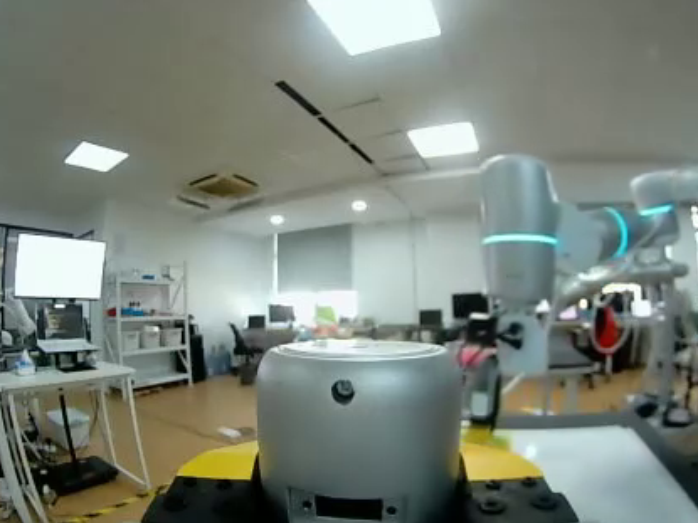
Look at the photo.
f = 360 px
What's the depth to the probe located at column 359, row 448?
approximately 0.06 m
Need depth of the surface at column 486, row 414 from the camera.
approximately 0.40 m
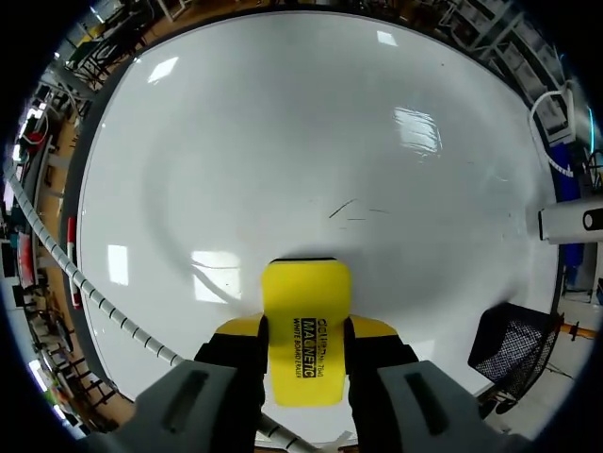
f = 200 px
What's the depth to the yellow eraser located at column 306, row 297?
approximately 0.10 m
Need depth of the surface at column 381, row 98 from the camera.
approximately 0.15 m
